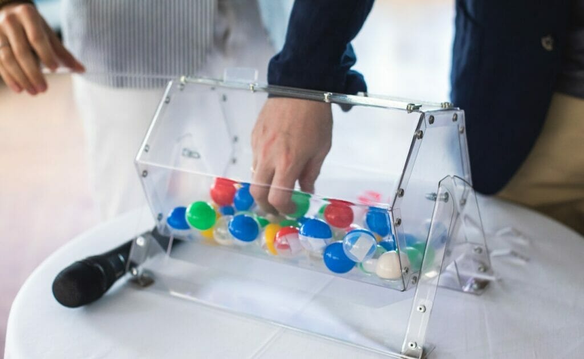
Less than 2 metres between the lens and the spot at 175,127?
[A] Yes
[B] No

[A] Yes

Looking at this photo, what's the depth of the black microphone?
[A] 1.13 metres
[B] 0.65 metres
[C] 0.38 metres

[A] 1.13 metres

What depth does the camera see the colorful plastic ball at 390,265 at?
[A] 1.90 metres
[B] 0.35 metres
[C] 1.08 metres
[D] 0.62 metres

[C] 1.08 metres

